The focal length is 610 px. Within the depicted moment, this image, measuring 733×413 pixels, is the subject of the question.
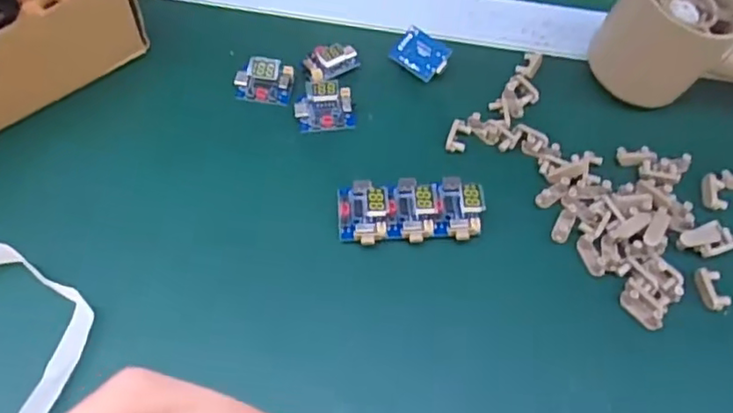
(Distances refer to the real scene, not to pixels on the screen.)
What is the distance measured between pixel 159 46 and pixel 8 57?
0.267ft

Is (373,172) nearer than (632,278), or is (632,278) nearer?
(632,278)

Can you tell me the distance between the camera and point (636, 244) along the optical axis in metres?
0.273

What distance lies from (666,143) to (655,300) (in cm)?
9.1

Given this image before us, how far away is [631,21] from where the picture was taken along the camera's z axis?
29.5 centimetres

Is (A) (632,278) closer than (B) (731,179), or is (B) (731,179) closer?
(A) (632,278)

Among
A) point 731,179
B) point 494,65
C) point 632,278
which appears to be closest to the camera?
point 632,278

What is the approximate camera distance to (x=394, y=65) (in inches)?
13.23

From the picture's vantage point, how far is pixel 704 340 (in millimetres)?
259

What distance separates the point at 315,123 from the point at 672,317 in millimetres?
190

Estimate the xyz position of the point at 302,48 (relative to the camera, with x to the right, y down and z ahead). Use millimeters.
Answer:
(-36, -88, 339)

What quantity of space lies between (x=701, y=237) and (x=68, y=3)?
317 mm

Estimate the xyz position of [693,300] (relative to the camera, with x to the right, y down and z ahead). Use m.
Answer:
(0.142, 0.041, 0.262)

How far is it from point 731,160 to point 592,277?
103 millimetres

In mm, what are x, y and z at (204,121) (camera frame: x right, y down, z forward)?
(-84, -44, 313)

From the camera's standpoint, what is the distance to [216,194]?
292 mm

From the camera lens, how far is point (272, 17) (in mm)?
358

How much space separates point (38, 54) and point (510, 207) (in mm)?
240

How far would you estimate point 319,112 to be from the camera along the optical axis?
314mm

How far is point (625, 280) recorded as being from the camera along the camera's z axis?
10.55 inches

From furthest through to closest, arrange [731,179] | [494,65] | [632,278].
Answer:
1. [494,65]
2. [731,179]
3. [632,278]

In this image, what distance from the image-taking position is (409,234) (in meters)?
0.277
